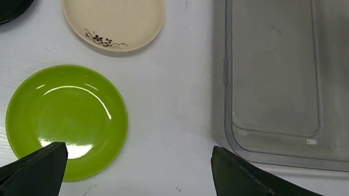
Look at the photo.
Tell me whether the lime green plate at (x=67, y=120) is left or right of the end effector. Reply in plain English.
Answer: Aligning the TCP with the lime green plate at (x=67, y=120) requires a shift to the left.
how far ahead along the gripper direction is the lime green plate at (x=67, y=120)
(Unit: mm) No need to be exact. Reply in plain English.
Answer: The axial distance from the jaws to the lime green plate at (x=67, y=120) is 144 mm.
